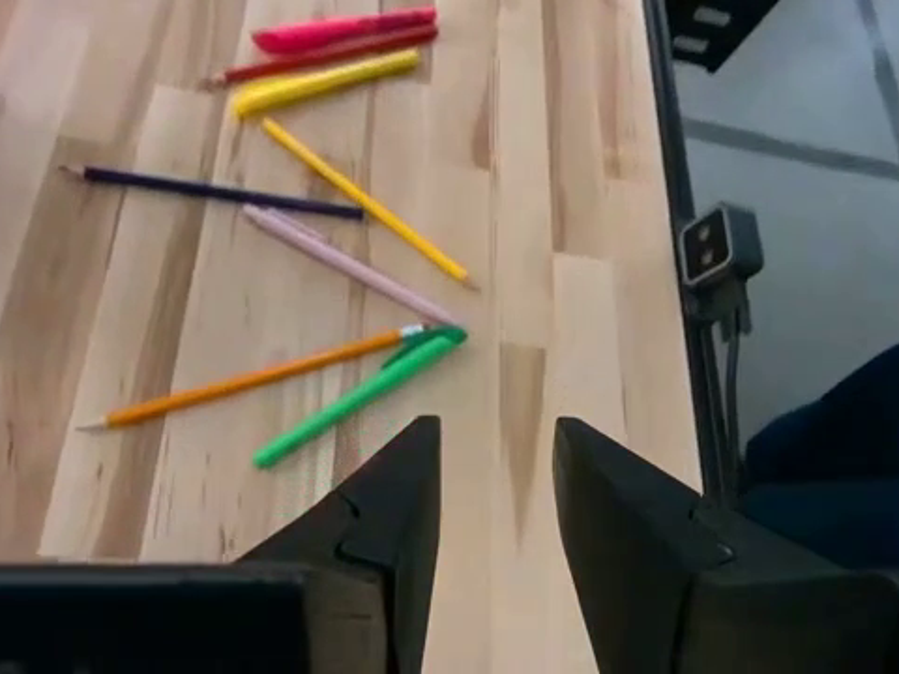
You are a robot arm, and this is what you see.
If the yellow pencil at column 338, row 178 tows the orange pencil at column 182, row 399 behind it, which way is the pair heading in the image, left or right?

Right

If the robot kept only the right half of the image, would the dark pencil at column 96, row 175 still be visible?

No

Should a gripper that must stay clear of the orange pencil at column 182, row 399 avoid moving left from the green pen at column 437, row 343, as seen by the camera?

Yes

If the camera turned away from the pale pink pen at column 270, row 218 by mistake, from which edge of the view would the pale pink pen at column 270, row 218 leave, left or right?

Left

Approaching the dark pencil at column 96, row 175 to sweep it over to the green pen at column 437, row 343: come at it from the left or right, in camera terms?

Left

